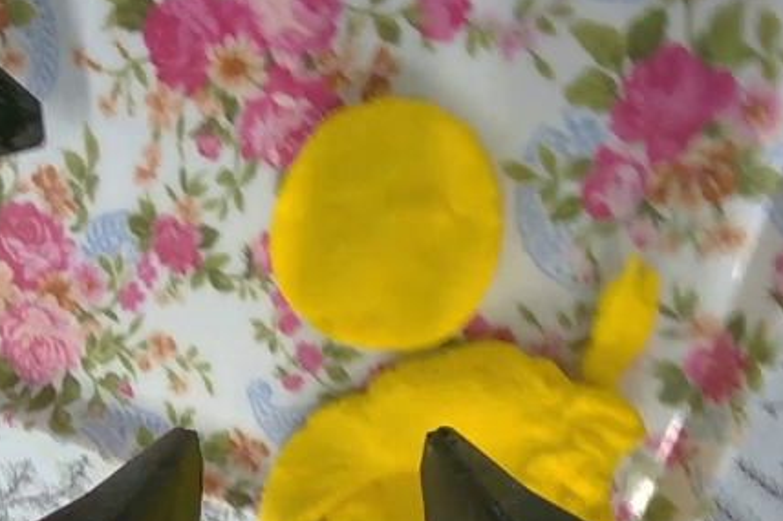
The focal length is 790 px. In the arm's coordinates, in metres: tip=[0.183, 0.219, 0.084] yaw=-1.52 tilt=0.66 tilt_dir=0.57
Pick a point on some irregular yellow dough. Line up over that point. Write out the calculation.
Irregular yellow dough: pixel (487, 403)
Where the gripper would land: (406, 343)
Error right in the picture ≈ 0.023 m
Error up in the picture ≈ -0.011 m
Picture right, in the arm's axes = (cos(yaw), sin(yaw)) = (cos(-1.52), sin(-1.52)) = (0.051, -0.999)
Picture up, in the arm's axes = (-sin(yaw), cos(yaw)) = (0.999, 0.051)
Move = error right * picture right + error up * picture up = 0.023 * (0.051, -0.999) + (-0.011) * (0.999, 0.051) = (-0.010, -0.024) m
Goal = tip + move = (0.183, 0.219) + (-0.010, -0.024) = (0.173, 0.195) m
Length of the move = sqrt((-0.010)^2 + (-0.024)^2) = 0.026 m
Lined up to begin with (within 0.02 m)? 0.026 >= 0.02, so no
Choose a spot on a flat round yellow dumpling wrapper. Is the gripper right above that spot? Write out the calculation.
Flat round yellow dumpling wrapper: pixel (385, 222)
Where the gripper would land: (406, 343)
Error right in the picture ≈ -0.005 m
Error up in the picture ≈ 0.032 m
Picture right, in the arm's axes = (cos(yaw), sin(yaw)) = (cos(-1.52), sin(-1.52)) = (0.051, -0.999)
Picture up, in the arm's axes = (-sin(yaw), cos(yaw)) = (0.999, 0.051)
Move = error right * picture right + error up * picture up = -0.005 * (0.051, -0.999) + 0.032 * (0.999, 0.051) = (0.032, 0.007) m
Goal = tip + move = (0.183, 0.219) + (0.032, 0.007) = (0.215, 0.226) m
Length of the move = sqrt(0.032^2 + 0.007^2) = 0.033 m
Lined up (within 0.02 m)? 0.033 >= 0.02, so no
